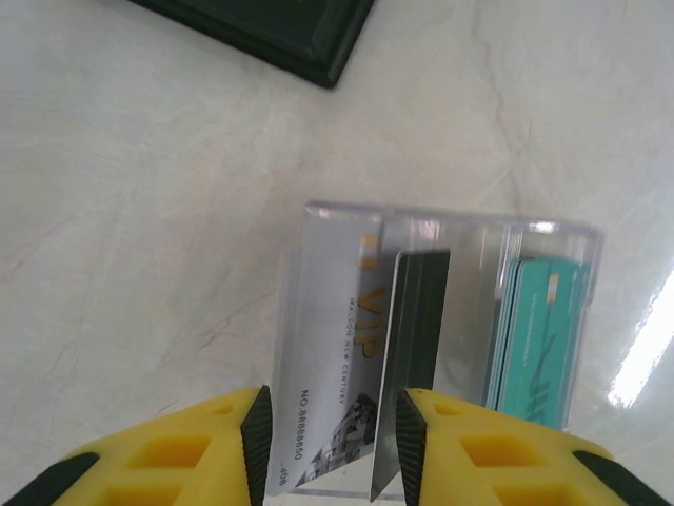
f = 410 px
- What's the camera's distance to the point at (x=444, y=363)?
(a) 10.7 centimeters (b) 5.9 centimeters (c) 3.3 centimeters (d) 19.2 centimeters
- (d) 19.2 centimeters
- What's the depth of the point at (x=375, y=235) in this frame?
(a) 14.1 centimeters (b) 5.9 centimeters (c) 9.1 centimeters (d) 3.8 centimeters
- (a) 14.1 centimeters
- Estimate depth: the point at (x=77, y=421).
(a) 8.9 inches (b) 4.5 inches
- (a) 8.9 inches
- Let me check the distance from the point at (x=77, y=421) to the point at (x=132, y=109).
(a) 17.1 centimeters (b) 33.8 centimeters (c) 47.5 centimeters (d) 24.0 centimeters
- (a) 17.1 centimeters
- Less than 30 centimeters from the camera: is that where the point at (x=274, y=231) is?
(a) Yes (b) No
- (a) Yes
